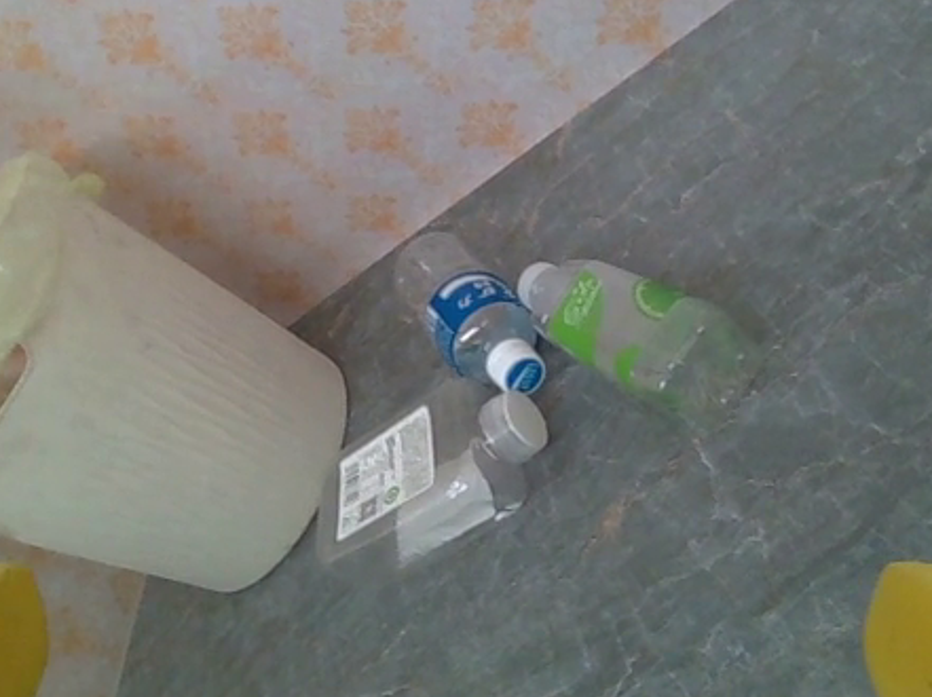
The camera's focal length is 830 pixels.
Q: If this photo were flipped vertically, which side would the green-label bottle at <635, 330> be on, left or right?
(A) left (B) right
A: B
Q: In a photo editor, should I drag the flat bottle at <425, 491> left or right to bring it horizontally closer to the green-label bottle at <635, 330>?
(A) left (B) right
A: B
Q: When handing tools across in bottom-to-top image order, which of the flat bottle at <425, 491> or the blue-label bottle at <463, 309> passes over first?
(A) the flat bottle (B) the blue-label bottle
A: A
Q: Viewing this photo on a small screen that starts at the top and scrolls down, which of the green-label bottle at <635, 330> or the flat bottle at <425, 491> comes into view first?
(A) the green-label bottle (B) the flat bottle
A: A
